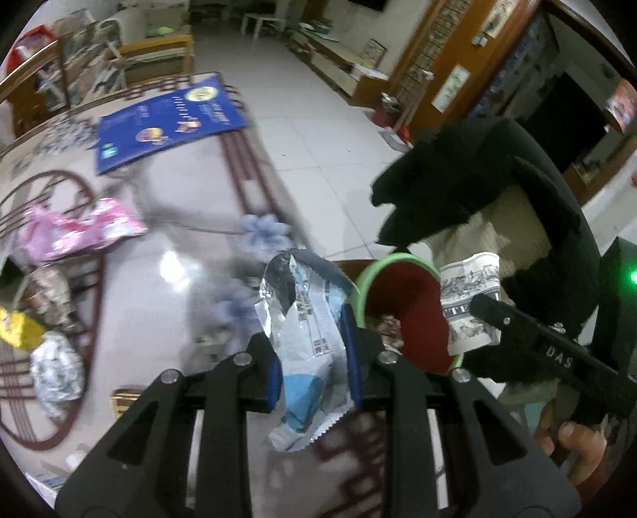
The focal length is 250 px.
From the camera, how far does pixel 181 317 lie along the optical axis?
0.206 metres

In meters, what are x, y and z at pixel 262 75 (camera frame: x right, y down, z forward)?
(-0.558, -1.794, 2.023)

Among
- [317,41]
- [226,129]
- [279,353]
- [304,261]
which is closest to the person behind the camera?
[279,353]

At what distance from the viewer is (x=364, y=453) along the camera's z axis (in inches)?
7.26

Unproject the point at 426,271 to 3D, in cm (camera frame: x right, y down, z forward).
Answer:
(21.4, 4.3, 44.2)

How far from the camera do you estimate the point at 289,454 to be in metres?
0.170

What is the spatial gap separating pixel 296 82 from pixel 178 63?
127.7cm

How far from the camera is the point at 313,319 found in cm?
8.7

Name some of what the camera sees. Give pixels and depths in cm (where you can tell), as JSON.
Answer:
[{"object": "yellow pack", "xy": [16, 326]}, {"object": "black jacket", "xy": [489, 187], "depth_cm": 38.5}, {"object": "pink wrapper", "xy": [80, 230]}, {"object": "patterned table", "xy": [179, 255], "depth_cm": 23.5}, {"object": "cup", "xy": [462, 284], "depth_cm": 18.2}, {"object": "blue poster", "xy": [171, 123], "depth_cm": 31.3}]

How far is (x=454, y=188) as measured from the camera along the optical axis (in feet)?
1.500

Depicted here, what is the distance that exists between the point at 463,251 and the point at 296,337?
1.930 ft

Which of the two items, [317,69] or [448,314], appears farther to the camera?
[317,69]

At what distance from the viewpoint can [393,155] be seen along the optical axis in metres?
1.878

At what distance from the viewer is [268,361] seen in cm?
7.8

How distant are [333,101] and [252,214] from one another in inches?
90.86

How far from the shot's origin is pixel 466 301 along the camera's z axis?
0.577ft

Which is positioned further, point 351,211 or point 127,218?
point 351,211

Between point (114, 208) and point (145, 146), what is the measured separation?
0.432 feet
